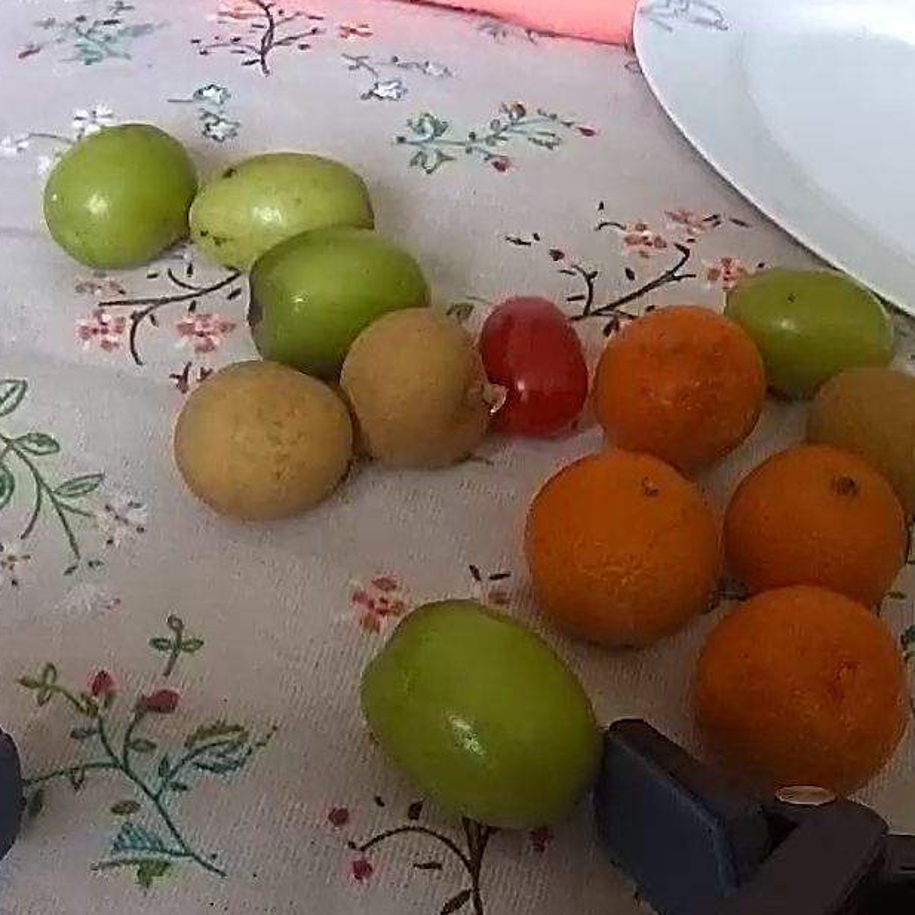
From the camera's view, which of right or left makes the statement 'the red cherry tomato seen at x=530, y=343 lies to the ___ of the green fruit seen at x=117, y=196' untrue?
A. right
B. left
B

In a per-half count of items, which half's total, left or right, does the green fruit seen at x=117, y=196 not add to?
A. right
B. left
A

